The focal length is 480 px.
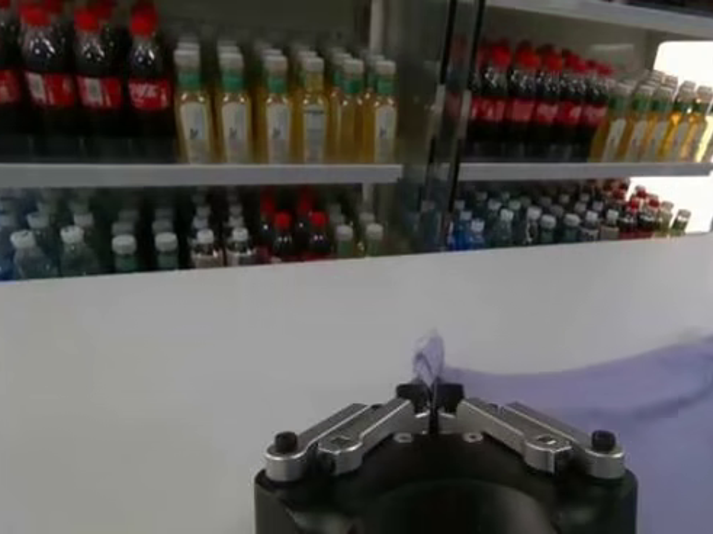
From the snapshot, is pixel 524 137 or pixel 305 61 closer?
pixel 305 61

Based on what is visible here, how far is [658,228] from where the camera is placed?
1325mm

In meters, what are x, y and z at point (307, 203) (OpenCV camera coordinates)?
(-0.106, -0.139, 1.077)

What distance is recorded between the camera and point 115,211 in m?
1.06

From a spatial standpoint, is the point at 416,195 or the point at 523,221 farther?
the point at 523,221

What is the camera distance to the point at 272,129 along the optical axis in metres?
0.93

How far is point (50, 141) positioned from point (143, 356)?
0.68 m

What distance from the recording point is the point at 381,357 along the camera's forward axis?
0.36m

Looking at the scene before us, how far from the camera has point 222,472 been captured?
0.27 metres

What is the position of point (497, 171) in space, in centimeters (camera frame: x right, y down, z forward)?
(33.1, -22.2, 109.8)

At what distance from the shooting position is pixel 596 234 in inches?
49.18

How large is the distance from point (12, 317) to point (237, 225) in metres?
0.68

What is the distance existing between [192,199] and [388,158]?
46.1cm

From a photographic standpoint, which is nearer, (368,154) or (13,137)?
(13,137)

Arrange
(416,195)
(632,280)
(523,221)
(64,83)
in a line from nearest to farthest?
1. (632,280)
2. (64,83)
3. (416,195)
4. (523,221)

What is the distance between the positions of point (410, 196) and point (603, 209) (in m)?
0.67

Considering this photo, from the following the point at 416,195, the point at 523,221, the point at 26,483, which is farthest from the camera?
the point at 523,221

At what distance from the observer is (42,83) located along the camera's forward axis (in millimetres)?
801

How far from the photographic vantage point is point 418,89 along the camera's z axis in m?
0.95

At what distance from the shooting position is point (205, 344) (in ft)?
1.17

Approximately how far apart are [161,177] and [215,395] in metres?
0.69

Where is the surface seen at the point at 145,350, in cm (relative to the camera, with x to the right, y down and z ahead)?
(-14.6, 5.8, 34.7)

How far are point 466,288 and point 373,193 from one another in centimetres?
79.0
